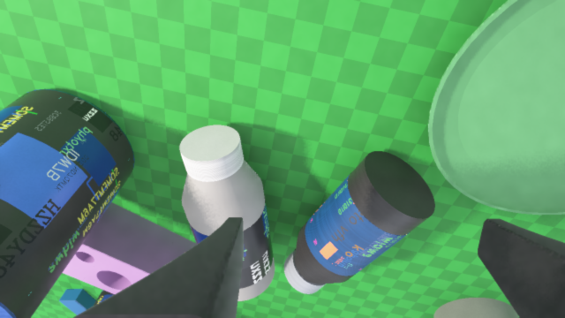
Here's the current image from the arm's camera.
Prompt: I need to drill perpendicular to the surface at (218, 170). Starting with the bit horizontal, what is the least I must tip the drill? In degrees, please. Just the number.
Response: 62

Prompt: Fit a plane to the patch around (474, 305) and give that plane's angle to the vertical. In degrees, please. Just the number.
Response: 0

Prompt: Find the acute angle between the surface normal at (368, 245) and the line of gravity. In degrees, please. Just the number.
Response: 0

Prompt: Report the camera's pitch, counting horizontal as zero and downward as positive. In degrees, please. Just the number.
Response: 49

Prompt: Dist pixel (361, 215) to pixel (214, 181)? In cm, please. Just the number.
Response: 7.4

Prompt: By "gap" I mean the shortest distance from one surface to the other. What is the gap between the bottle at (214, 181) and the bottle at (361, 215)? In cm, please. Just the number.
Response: 0.7

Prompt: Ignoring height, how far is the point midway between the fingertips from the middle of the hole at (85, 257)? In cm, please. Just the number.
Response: 19.6

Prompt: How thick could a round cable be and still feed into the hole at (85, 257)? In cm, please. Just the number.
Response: 1.3

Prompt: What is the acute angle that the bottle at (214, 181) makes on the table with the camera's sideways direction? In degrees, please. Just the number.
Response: 86

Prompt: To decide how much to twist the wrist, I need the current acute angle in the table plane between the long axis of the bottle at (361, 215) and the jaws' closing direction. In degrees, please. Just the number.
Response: 64

